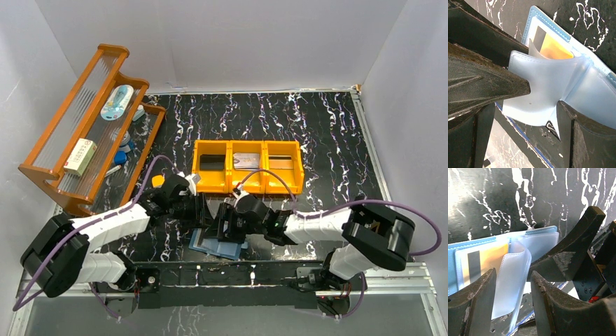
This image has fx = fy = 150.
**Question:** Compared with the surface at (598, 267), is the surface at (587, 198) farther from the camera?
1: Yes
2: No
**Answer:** 1: Yes

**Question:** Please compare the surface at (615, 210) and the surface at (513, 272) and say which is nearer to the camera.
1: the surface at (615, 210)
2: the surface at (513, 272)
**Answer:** 2: the surface at (513, 272)

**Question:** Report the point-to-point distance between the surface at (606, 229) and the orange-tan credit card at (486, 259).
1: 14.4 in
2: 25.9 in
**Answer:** 1: 14.4 in

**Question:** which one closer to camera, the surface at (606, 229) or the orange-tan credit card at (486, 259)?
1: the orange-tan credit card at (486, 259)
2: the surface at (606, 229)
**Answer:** 1: the orange-tan credit card at (486, 259)

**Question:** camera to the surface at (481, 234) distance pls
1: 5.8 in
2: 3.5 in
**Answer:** 1: 5.8 in

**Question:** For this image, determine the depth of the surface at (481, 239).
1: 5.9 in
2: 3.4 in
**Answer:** 1: 5.9 in

